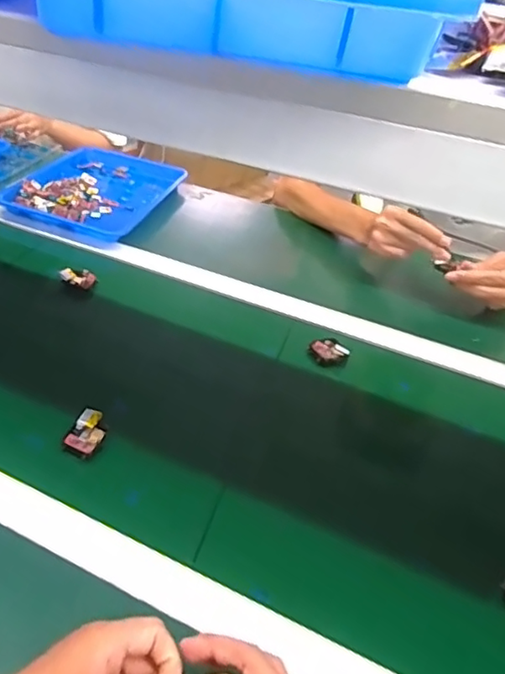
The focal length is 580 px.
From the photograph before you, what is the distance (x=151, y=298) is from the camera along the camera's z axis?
2.668ft

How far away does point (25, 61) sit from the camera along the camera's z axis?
31.2cm

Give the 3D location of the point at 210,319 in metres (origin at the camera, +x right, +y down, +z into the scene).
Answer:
(-0.061, -0.030, 0.810)

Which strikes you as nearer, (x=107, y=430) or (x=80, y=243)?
(x=107, y=430)

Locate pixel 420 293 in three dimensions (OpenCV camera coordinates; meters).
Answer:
(0.299, -0.094, 1.149)

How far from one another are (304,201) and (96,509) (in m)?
0.665

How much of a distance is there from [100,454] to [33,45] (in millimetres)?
402

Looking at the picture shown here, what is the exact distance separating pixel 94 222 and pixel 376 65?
70.2cm

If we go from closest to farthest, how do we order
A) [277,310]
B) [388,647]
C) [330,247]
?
[388,647], [277,310], [330,247]

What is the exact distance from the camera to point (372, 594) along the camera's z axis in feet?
1.889

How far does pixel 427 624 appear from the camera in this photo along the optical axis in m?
0.563

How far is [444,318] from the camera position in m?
0.925

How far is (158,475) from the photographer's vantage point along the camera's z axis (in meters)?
0.586

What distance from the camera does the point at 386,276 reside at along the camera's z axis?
117.1cm

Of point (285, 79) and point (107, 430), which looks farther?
point (107, 430)

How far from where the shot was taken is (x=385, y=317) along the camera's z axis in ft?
3.105

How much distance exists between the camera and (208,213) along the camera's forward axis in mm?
1032

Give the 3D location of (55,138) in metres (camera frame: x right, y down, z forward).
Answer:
(-0.434, -0.442, 1.184)

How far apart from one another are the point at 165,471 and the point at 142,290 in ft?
0.997

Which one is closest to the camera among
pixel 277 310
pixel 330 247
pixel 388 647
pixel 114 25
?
pixel 114 25

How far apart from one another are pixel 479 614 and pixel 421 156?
417 mm

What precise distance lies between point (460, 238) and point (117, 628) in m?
0.977
